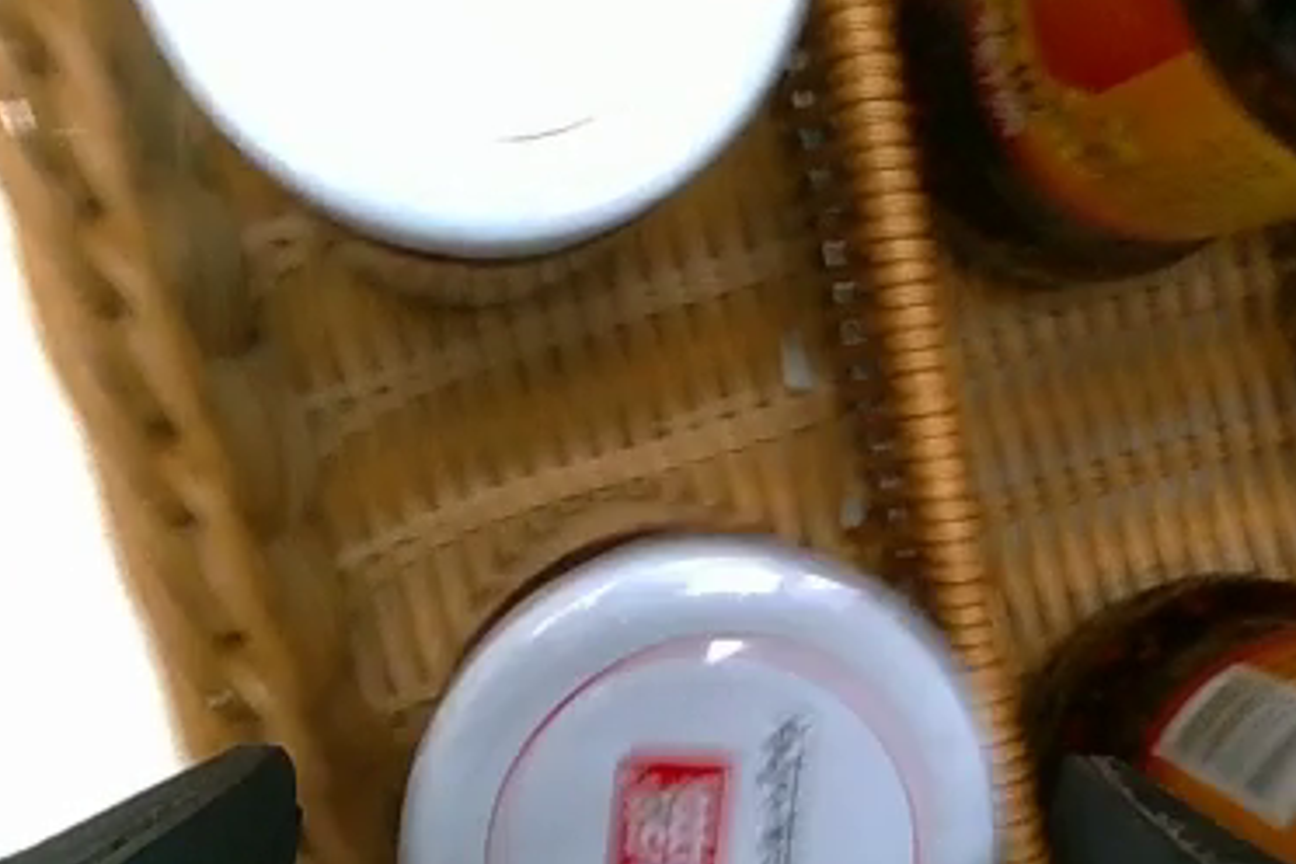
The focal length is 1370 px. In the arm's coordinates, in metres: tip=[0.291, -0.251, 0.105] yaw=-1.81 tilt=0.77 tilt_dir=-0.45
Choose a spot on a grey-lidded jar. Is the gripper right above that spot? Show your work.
Grey-lidded jar: pixel (702, 834)
Spot straight below the gripper: (666, 783)
Offset right in the picture ≈ 0.001 m
Offset up in the picture ≈ -0.002 m
Picture right, in the arm's axes = (cos(yaw), sin(yaw)) = (cos(-1.81), sin(-1.81)) = (-0.237, -0.972)
Picture up, in the arm's axes = (-sin(yaw), cos(yaw)) = (0.972, -0.237)
Move = offset right × picture right + offset up × picture up = 0.001 × (-0.237, -0.972) + (-0.002) × (0.972, -0.237) = (-0.002, 0.000) m
Target = tip + move = (0.291, -0.251) + (-0.002, 0.000) = (0.289, -0.251) m
Distance to move = √((-0.002)² + 0.000²) = 0.002 m
Lined up (within 0.02 m)? 0.002 < 0.02, so yes
